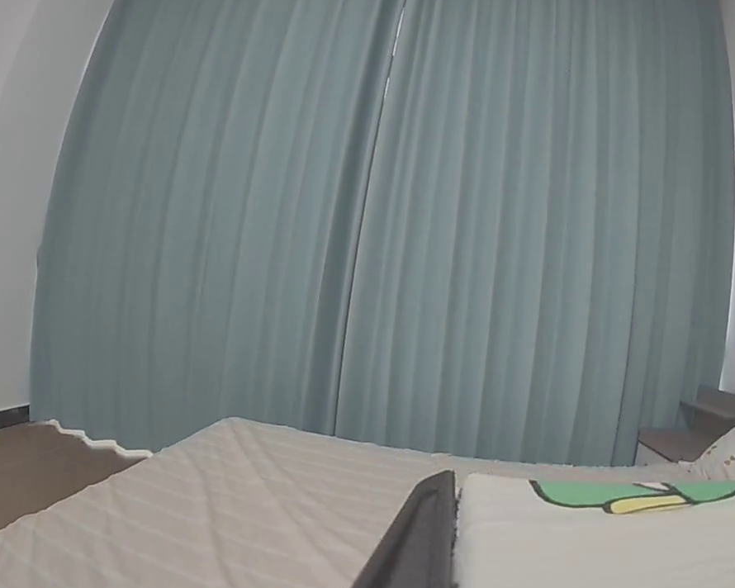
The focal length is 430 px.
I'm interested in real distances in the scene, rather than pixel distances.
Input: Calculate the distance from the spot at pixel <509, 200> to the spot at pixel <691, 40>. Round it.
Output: 134 cm.
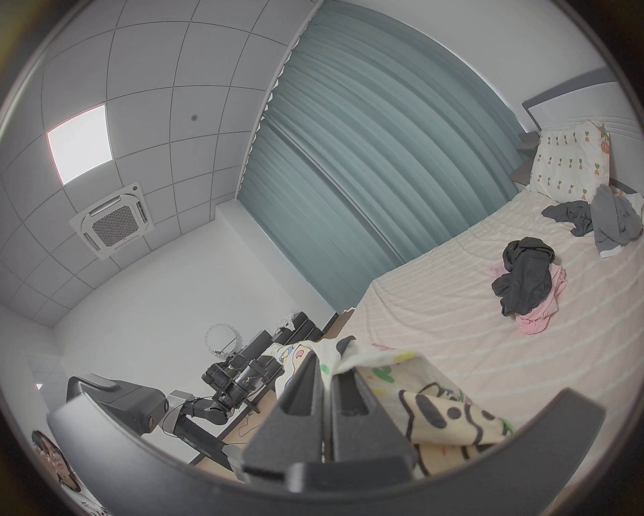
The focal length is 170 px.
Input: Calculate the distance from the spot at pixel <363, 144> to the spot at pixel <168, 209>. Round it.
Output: 267 cm.
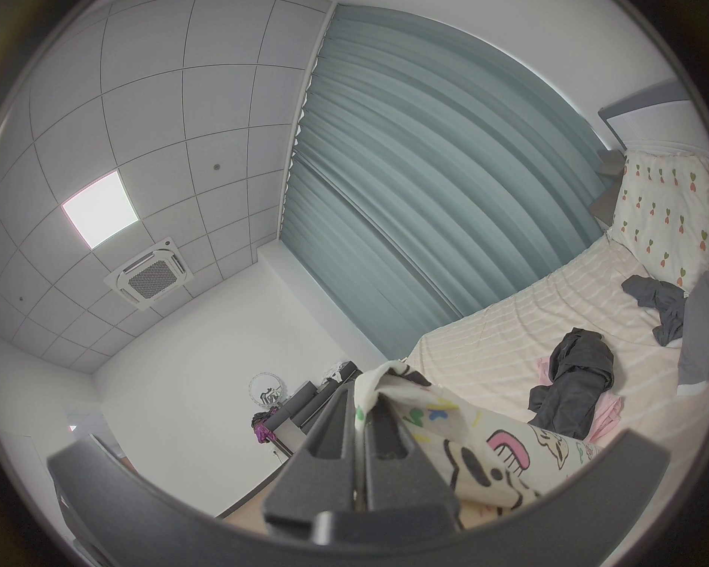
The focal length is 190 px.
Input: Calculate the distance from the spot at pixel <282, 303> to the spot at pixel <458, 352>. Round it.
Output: 277 cm.
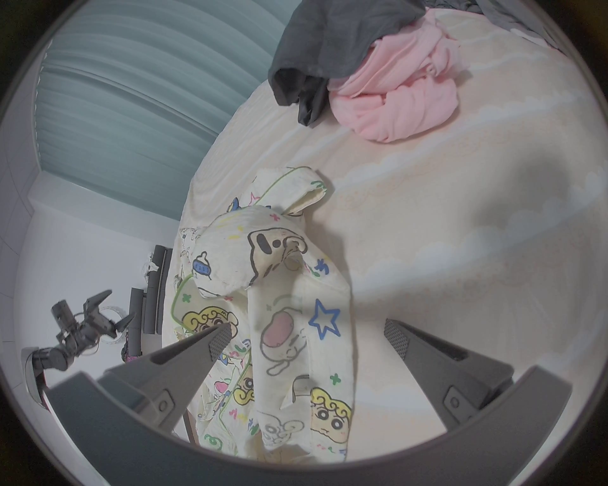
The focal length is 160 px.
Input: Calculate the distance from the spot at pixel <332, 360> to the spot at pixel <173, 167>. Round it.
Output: 203 cm.
